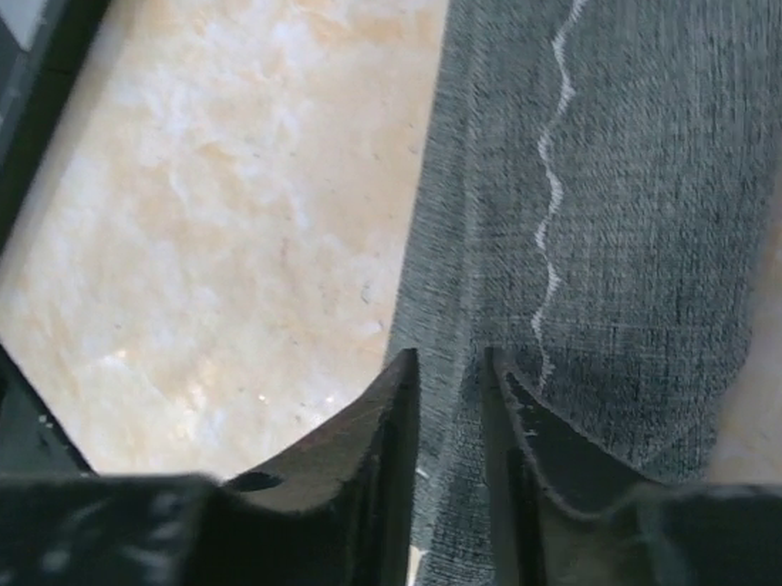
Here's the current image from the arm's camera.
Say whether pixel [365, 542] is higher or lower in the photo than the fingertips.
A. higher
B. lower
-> B. lower
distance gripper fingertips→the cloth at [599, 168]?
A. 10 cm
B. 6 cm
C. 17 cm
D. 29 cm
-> B. 6 cm
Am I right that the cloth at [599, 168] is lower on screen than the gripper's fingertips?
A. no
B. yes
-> A. no
